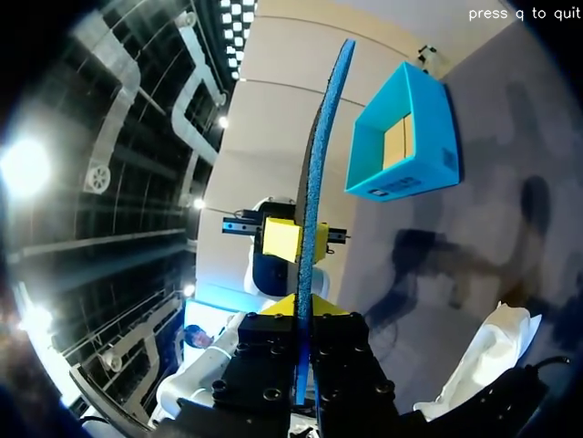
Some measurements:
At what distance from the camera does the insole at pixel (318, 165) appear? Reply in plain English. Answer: Along the camera's viewing axis, the insole at pixel (318, 165) is 0.082 m out.
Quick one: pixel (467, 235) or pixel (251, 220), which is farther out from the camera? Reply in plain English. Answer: Measured from the camera, the farther of pixel (251, 220) and pixel (467, 235) is pixel (467, 235).
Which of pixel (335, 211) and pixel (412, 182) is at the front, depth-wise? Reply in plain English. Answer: From the camera's viewpoint, the closer of pixel (335, 211) and pixel (412, 182) is pixel (412, 182).
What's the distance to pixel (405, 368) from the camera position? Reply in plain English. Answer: The estimated depth of pixel (405, 368) from the camera is 0.308 m.
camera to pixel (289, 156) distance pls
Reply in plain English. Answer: The depth of pixel (289, 156) is 1.833 m.
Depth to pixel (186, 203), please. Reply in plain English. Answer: By my estimate, pixel (186, 203) is 5.010 m from the camera.
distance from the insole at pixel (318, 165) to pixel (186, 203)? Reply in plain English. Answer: The 3D distance between the insole at pixel (318, 165) and pixel (186, 203) comes to 6.127 m.
